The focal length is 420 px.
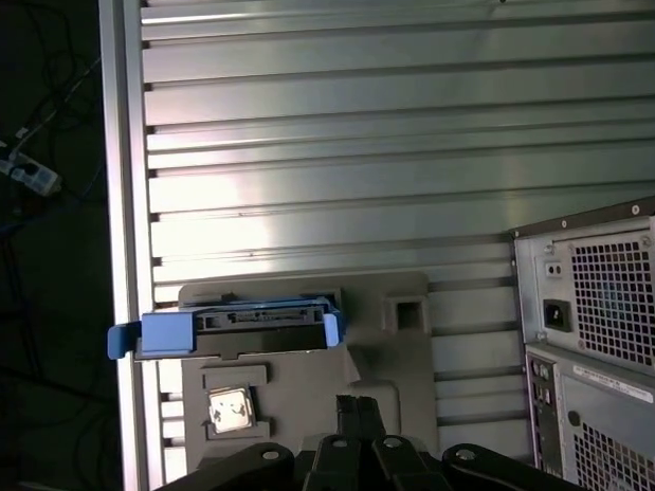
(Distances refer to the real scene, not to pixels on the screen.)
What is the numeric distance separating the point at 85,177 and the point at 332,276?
1113 mm

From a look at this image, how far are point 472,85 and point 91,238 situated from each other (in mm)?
1147

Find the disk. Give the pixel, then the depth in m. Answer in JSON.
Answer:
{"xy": [237, 322], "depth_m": 0.217}

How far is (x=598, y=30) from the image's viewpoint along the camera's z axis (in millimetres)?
392

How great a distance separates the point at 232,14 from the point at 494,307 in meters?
0.360

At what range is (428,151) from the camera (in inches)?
15.04

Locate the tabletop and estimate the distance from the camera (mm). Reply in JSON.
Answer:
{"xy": [361, 153], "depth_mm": 381}

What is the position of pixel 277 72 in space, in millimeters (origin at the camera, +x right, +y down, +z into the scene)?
(-45, -158, 385)

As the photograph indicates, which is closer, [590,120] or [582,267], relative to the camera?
[582,267]

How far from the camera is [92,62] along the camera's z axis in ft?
4.016

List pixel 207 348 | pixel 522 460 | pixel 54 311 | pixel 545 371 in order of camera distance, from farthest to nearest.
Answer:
pixel 54 311
pixel 522 460
pixel 545 371
pixel 207 348

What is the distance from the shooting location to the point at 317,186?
14.91 inches

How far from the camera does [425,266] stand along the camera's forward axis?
0.376m

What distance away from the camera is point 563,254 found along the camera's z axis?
1.053 ft

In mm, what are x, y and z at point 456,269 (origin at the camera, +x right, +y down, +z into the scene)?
(116, 21, 376)

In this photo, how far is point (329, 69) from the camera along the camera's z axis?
1.266 feet

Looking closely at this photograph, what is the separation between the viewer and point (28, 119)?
3.958 feet

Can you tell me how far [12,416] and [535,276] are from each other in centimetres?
141.0

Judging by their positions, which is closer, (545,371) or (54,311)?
(545,371)
